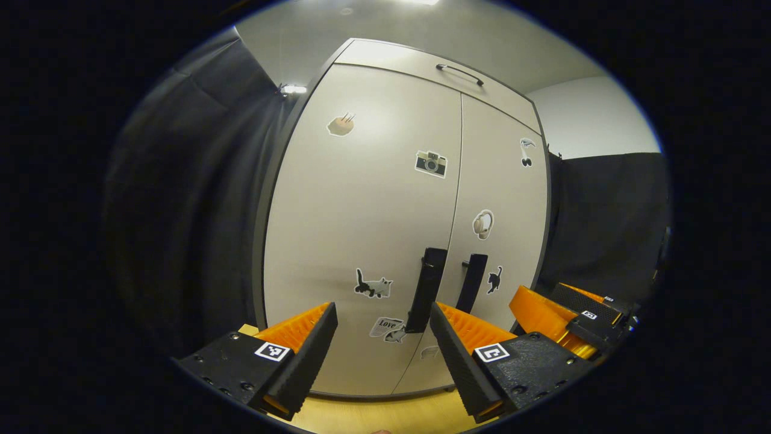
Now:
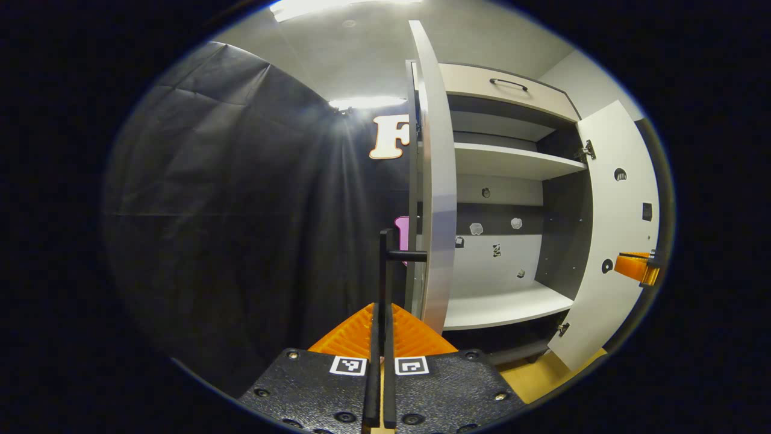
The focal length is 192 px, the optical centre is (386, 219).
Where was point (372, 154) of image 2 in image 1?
hidden
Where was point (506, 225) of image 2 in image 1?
hidden
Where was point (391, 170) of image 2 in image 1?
hidden
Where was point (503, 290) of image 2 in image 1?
hidden
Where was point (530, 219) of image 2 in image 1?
hidden
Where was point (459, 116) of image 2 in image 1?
hidden
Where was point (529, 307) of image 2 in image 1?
hidden
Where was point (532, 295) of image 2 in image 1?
hidden
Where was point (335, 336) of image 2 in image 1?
on the gripper
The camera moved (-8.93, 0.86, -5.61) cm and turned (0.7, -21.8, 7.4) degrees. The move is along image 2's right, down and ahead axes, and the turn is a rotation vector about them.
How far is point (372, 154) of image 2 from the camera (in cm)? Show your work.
Match in image 1: hidden, so can't triangulate
Depth by eye ≈ 85.7 cm
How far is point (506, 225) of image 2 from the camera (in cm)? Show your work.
Match in image 1: hidden, so can't triangulate
Depth by eye ≈ 55.9 cm
